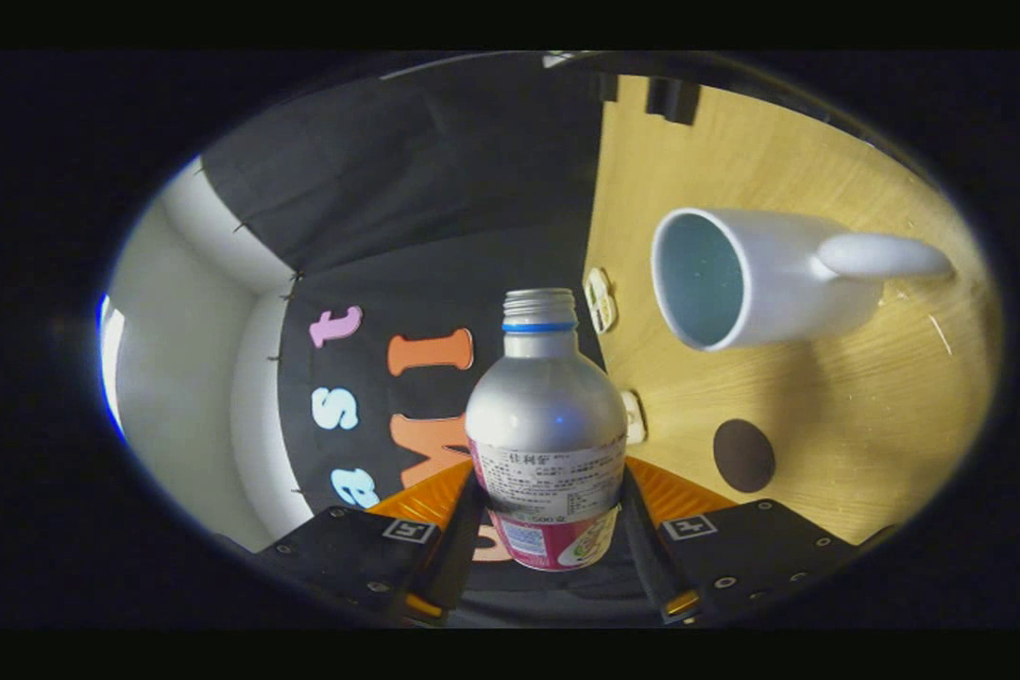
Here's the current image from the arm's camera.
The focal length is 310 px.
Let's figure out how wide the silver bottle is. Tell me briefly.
Best guess: 59 millimetres.
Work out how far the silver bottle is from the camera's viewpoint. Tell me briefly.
Around 96 millimetres.
